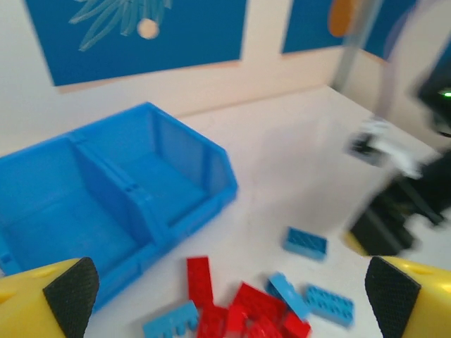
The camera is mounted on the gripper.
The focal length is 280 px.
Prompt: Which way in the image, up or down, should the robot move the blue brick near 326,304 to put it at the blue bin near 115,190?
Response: Up

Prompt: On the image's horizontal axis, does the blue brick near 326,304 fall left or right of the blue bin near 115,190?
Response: Right

